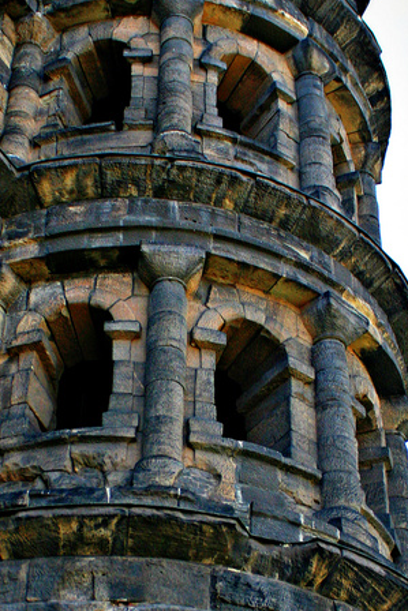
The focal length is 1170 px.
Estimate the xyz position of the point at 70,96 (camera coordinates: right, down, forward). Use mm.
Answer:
(-1651, -2550, 14629)

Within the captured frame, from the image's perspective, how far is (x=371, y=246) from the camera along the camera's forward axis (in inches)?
522

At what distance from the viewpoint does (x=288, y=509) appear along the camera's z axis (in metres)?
10.6

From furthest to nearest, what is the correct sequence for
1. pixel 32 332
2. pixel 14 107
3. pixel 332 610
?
1. pixel 14 107
2. pixel 32 332
3. pixel 332 610

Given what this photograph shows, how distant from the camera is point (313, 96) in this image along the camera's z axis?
15.1m

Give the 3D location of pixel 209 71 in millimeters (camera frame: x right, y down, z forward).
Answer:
(46, -2781, 14511)

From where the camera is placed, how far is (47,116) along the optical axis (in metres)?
13.9

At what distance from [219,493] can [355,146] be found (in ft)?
26.1

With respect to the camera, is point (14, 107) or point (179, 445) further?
point (14, 107)

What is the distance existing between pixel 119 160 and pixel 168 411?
3008 mm

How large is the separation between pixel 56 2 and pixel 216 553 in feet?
27.3

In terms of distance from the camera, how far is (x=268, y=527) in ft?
33.1

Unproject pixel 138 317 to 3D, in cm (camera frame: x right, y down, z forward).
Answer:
(-65, 12, 1157)

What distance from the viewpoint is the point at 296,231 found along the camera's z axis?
1279 cm

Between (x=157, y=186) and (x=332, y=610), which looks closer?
(x=332, y=610)

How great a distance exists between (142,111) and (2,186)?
2.22 metres

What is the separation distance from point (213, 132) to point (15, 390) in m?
4.08

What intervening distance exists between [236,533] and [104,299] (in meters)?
3.28

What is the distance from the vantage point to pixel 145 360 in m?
11.2

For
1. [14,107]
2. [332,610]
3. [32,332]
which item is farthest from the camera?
[14,107]

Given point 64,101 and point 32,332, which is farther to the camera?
point 64,101

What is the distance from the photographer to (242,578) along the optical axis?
9.45 meters

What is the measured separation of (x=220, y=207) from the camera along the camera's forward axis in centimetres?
1241
